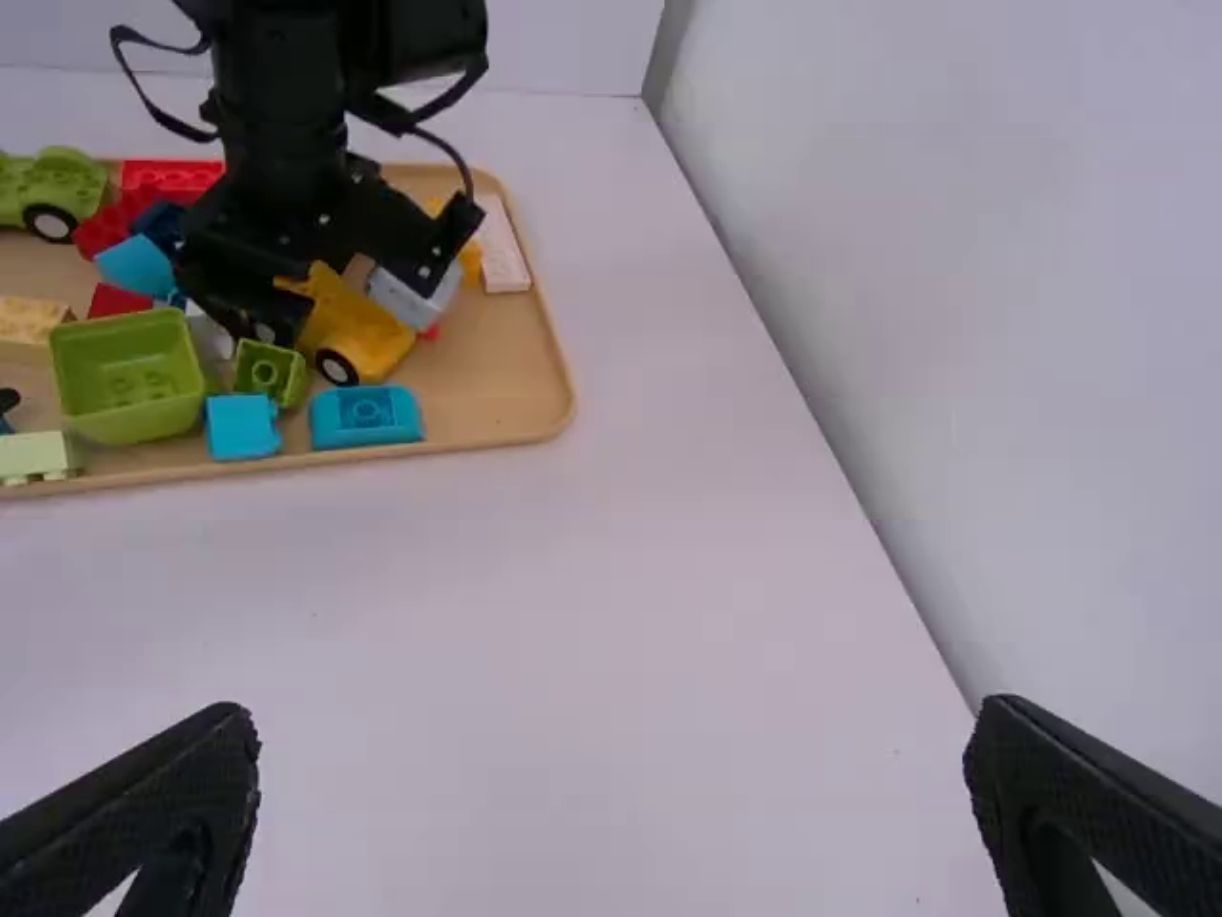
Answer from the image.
Q: Which would the camera see as farther away: the wooden tray or the green open box?
[A] the green open box [B] the wooden tray
A: [B] the wooden tray
Q: The green open box less wide than 0.03 meters?
[A] No [B] Yes
A: [A] No
Q: dist the wooden tray at (514,381) to the green open box at (128,377)?
[A] 0.831 meters [B] 0.427 meters [C] 0.220 meters
A: [C] 0.220 meters
